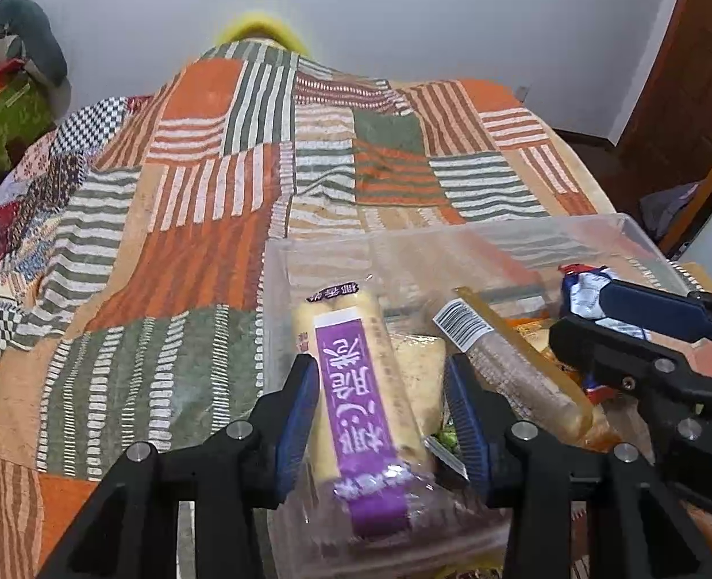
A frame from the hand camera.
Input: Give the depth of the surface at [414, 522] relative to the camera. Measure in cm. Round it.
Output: It's 11 centimetres away.
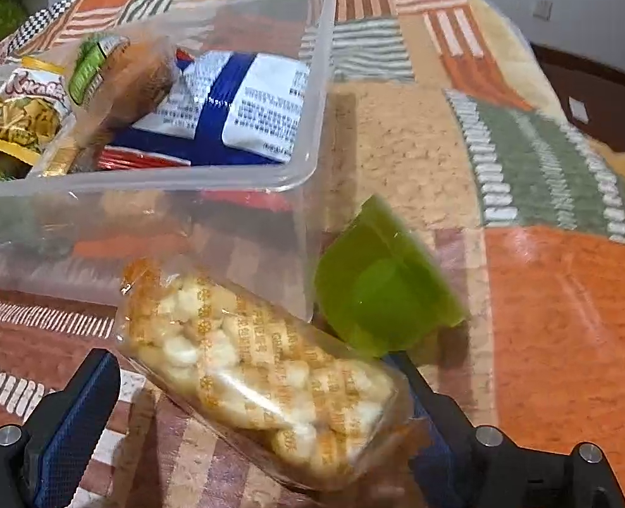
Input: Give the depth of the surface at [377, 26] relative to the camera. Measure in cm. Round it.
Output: It's 42 centimetres away.
